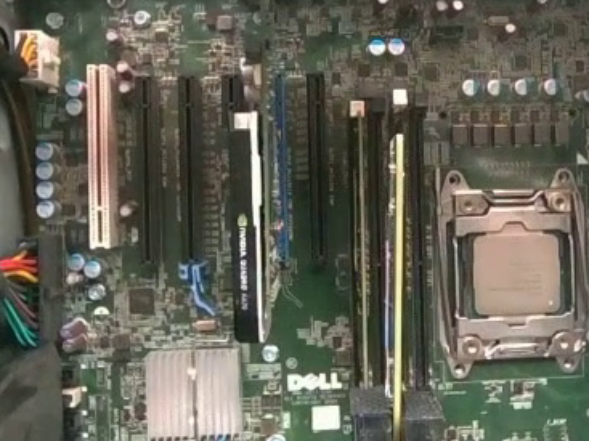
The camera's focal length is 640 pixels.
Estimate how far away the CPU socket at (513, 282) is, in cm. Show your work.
Actual span ~ 8.3 cm
Endpoints: (508, 189), (518, 357)
Apparent span = sqrt((518 - 508)**2 + (357 - 189)**2) = 168 px
Depth = focal length * actual span / apparent span = 640 * 8.3 / 168 = 31.6 cm
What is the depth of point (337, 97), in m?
0.314
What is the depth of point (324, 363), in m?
0.312
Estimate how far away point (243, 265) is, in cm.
24.2
